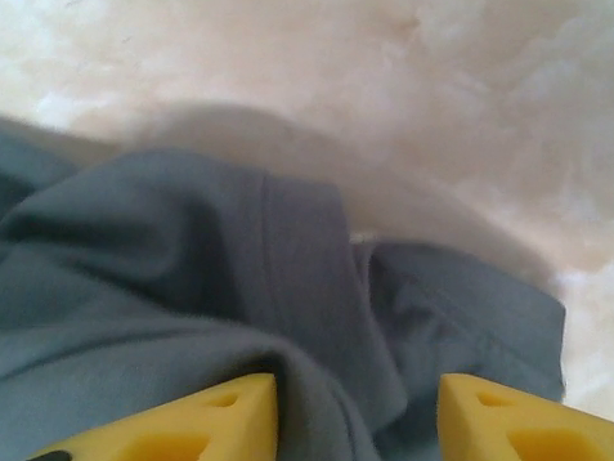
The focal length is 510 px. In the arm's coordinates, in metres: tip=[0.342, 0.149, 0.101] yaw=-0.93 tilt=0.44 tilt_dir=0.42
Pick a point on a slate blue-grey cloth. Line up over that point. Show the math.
Slate blue-grey cloth: at (113, 289)
Where the gripper would land: (337, 323)
Offset right in the image ≈ -0.065 m
Offset up in the image ≈ 0.011 m
Image right, in the arm's axes = (cos(yaw), sin(yaw)) = (cos(-0.93), sin(-0.93)) = (0.598, -0.802)
Image up, in the arm's axes = (-sin(yaw), cos(yaw)) = (0.802, 0.598)
Move = offset right × image right + offset up × image up = -0.065 × (0.598, -0.802) + 0.011 × (0.802, 0.598) = (-0.030, 0.059) m
Target = tip + move = (0.342, 0.149) + (-0.030, 0.059) = (0.312, 0.208) m
Length of the move = √((-0.030)² + 0.059²) = 0.066 m
Lined up already (within 0.02 m)? 0.066 ≥ 0.02, so no
